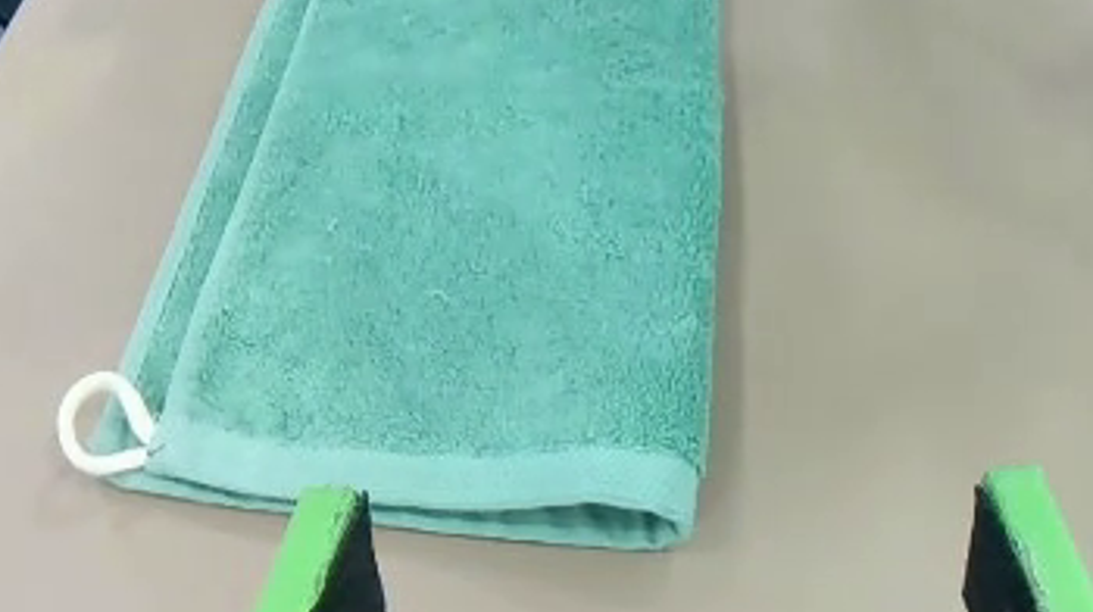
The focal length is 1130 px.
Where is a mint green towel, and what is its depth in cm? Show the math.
Pixel: (473, 188)
Endpoints: (205, 156), (722, 188)
Size in the image = sqrt((722 - 205)^2 + (188 - 156)^2) = 518 px
True size: about 18.5 cm
Distance = focal length * true size / size in the image = 1130 * 18.5 / 518 = 40.4 cm
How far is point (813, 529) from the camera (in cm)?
32.0
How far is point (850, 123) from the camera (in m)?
0.43
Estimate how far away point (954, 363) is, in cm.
36.4
